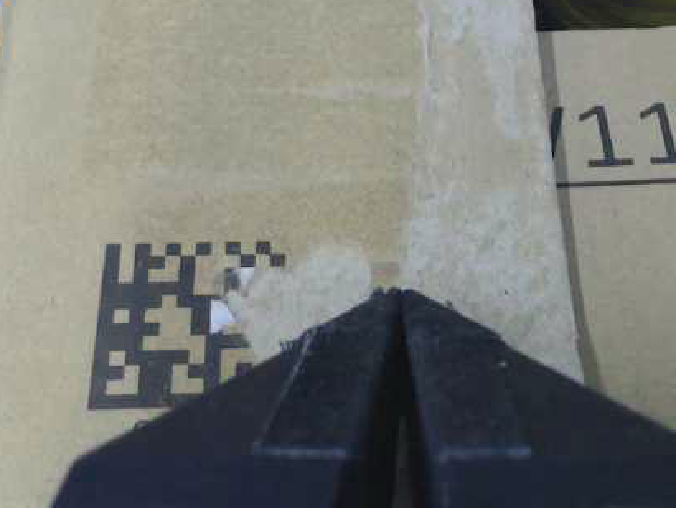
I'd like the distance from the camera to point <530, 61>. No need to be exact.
16 centimetres, roughly.
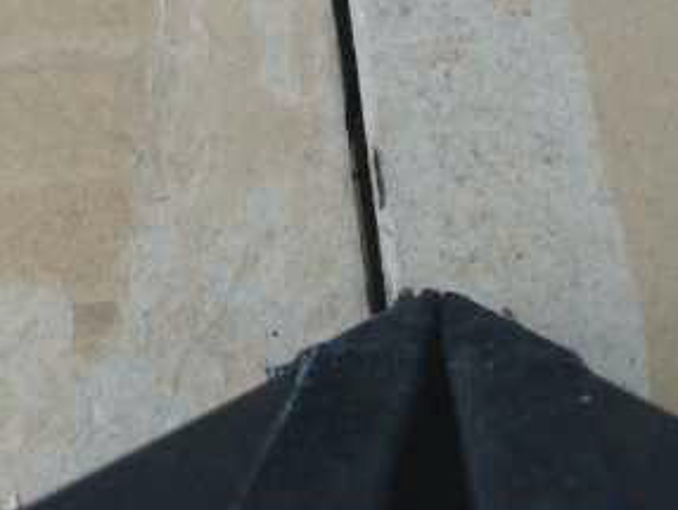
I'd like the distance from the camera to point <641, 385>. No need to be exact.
14 centimetres, roughly.
